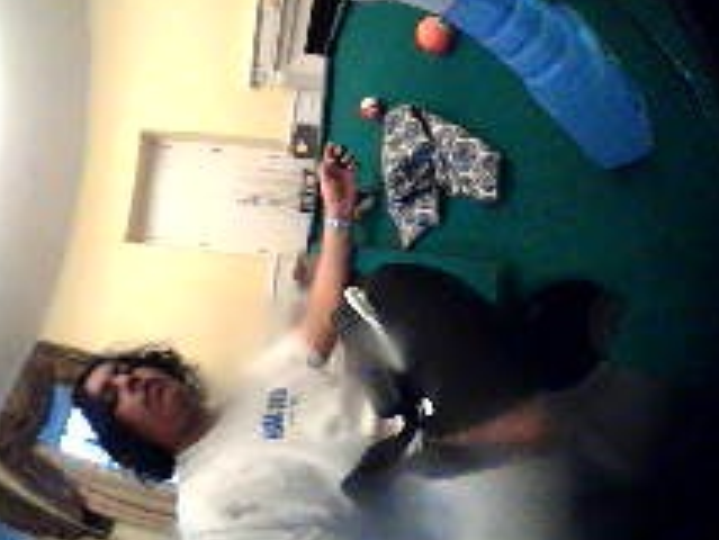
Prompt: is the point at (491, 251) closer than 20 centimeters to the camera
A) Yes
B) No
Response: B

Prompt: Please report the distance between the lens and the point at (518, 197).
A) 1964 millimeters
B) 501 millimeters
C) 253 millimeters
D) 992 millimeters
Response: C

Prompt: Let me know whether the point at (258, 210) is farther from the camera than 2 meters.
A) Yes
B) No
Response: A

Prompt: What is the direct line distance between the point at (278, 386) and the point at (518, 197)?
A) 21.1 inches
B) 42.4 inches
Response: A

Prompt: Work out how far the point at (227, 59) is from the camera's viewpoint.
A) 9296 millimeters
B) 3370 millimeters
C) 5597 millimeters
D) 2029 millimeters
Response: D

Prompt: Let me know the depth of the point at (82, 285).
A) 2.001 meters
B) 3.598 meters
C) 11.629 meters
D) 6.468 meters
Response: A

